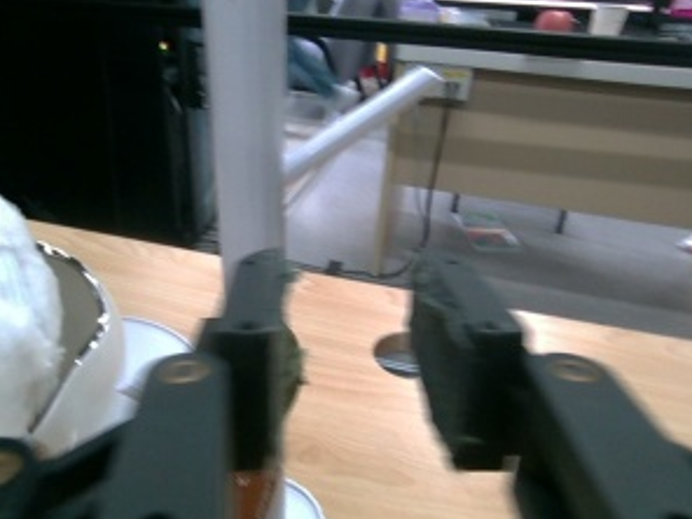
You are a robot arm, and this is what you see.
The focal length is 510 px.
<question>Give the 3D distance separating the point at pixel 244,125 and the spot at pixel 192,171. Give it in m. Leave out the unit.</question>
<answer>1.529</answer>
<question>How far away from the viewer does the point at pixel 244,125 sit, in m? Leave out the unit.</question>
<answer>0.130</answer>
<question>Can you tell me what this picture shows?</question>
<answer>A dark two-fingered gripper is held over a light wooden tabletop beside a white upright pole, with a container of fluffy white material on the left and another desk in the background.</answer>
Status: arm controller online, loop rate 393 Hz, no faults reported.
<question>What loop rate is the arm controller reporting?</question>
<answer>393 Hz</answer>
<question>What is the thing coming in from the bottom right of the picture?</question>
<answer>A dark gripper finger</answer>
